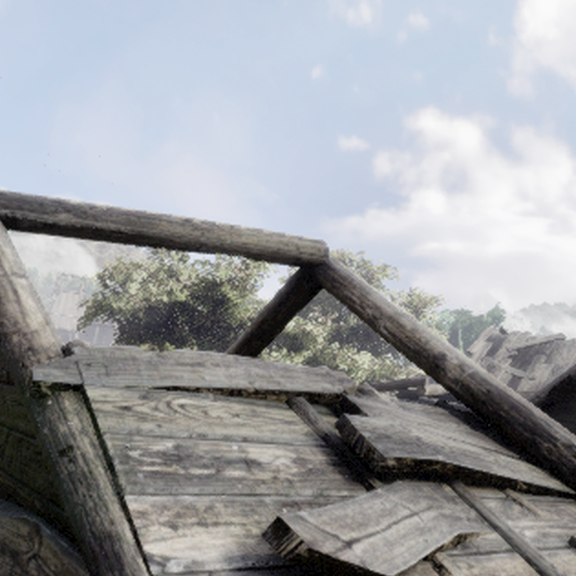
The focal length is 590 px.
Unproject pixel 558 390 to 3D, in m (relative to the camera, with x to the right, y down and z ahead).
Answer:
(6.22, 2.28, 15.63)

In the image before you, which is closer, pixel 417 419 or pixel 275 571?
pixel 275 571

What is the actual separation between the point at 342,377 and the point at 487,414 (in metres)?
1.83

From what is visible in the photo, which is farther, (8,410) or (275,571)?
(8,410)

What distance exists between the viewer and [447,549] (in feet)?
12.8

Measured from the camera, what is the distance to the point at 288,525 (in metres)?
2.92

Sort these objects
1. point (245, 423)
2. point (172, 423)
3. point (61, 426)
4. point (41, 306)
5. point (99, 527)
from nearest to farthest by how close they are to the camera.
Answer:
point (99, 527) → point (61, 426) → point (172, 423) → point (245, 423) → point (41, 306)

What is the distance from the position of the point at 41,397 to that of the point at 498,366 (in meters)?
25.9

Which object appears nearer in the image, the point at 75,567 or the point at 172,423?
the point at 75,567

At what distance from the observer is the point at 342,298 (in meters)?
8.18

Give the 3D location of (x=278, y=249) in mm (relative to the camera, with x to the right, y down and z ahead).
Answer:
(-168, -552, 8105)

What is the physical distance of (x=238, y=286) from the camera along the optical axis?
983 inches

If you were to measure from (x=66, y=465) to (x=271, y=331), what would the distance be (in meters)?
6.29

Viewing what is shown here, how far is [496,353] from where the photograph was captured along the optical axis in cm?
2832

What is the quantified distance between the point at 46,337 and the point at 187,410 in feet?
3.86

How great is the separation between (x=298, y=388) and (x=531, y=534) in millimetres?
1799

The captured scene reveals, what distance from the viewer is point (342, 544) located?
3066 mm

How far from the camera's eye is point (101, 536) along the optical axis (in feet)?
9.23

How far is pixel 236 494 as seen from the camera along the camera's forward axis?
11.1ft

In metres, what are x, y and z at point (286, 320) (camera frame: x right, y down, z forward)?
(-0.09, 0.47, 9.29)

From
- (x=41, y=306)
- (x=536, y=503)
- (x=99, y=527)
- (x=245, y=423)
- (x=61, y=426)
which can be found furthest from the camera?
(x=536, y=503)

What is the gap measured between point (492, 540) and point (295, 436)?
1.37 meters

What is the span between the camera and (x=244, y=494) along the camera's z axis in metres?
3.43
